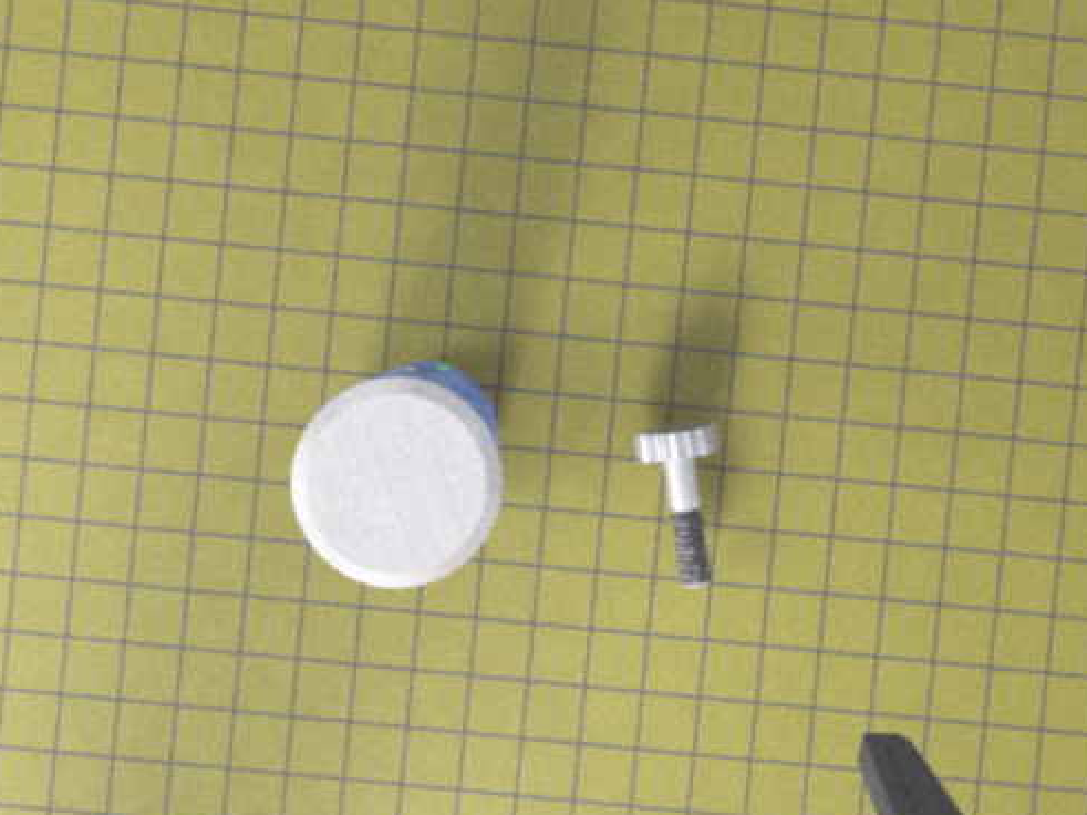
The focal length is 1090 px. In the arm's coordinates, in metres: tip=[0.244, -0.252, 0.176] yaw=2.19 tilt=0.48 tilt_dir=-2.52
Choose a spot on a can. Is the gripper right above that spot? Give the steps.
Can: at (401, 475)
Going straight down, the gripper lands at: (443, 506)
Error right in the picture ≈ -0.010 m
Error up in the picture ≈ 0.008 m
Picture right, in the arm's axes = (cos(yaw), sin(yaw)) = (cos(2.19), sin(2.19)) = (-0.580, 0.814)
Picture up, in the arm's axes = (-sin(yaw), cos(yaw)) = (-0.814, -0.580)
Move = error right × picture right + error up × picture up = -0.010 × (-0.580, 0.814) + 0.008 × (-0.814, -0.580) = (-0.001, -0.013) m
Goal = tip + move = (0.244, -0.252) + (-0.001, -0.013) = (0.243, -0.265) m
Distance to move = √((-0.001)² + (-0.013)²) = 0.013 m
Lined up (within 0.02 m)? 0.013 < 0.02, so yes
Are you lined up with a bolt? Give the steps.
Bolt: at (682, 490)
Going straight down, the gripper lands at: (443, 506)
Error right in the picture ≈ 0.080 m
Error up in the picture ≈ -0.012 m
Picture right, in the arm's axes = (cos(yaw), sin(yaw)) = (cos(2.19), sin(2.19)) = (-0.580, 0.814)
Picture up, in the arm's axes = (-sin(yaw), cos(yaw)) = (-0.814, -0.580)
Move = error right × picture right + error up × picture up = 0.080 × (-0.580, 0.814) + (-0.012) × (-0.814, -0.580) = (-0.037, 0.072) m
Goal = tip + move = (0.244, -0.252) + (-0.037, 0.072) = (0.207, -0.180) m
Distance to move = √((-0.037)² + 0.072²) = 0.081 m
Lined up (within 0.02 m)? 0.081 ≥ 0.02, so no
